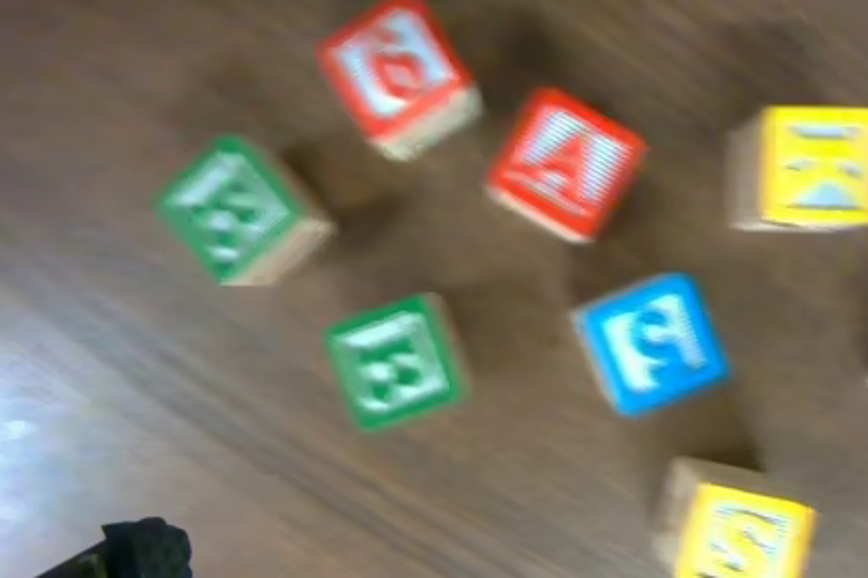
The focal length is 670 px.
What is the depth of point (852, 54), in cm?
20.3
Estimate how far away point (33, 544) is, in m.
0.214
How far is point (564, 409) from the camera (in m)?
0.209
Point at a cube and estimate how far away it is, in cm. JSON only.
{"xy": [564, 164], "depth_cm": 17.6}
